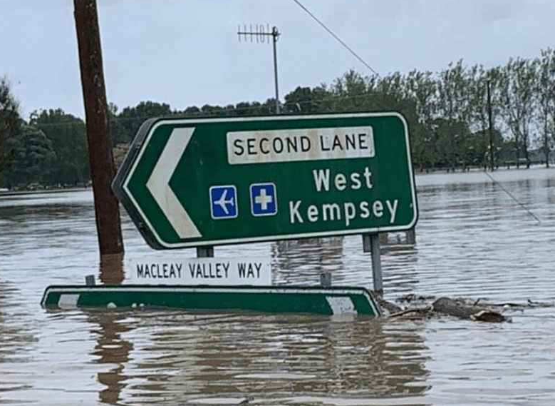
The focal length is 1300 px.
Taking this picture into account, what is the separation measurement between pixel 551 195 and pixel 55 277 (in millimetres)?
20974

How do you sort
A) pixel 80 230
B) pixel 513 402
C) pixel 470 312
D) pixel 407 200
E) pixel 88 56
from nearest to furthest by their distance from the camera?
pixel 513 402, pixel 470 312, pixel 407 200, pixel 88 56, pixel 80 230

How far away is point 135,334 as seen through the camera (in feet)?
35.2

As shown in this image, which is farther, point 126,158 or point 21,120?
point 21,120

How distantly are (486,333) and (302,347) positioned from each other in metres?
1.43

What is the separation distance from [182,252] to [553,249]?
18.0 ft

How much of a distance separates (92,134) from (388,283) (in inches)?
339

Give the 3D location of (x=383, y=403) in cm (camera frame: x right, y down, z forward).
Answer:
(59, 112, 726)

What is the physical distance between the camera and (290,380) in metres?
8.12

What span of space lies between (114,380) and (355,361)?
1607 millimetres

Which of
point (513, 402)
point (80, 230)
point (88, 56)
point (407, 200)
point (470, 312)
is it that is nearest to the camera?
point (513, 402)

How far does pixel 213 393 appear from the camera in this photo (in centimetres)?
785

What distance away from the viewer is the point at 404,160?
41.5 ft

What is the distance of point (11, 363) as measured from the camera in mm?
9478

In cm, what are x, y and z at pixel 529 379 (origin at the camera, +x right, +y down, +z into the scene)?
(150, 105, 774)

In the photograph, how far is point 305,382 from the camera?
8010mm

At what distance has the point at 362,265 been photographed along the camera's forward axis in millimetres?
16877

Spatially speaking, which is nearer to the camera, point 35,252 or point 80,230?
point 35,252

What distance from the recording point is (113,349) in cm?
993

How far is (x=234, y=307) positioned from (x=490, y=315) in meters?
2.42

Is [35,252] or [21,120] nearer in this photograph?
[35,252]

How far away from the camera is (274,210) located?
12156mm

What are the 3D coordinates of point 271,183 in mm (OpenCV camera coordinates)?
(-60, -186, 12101)
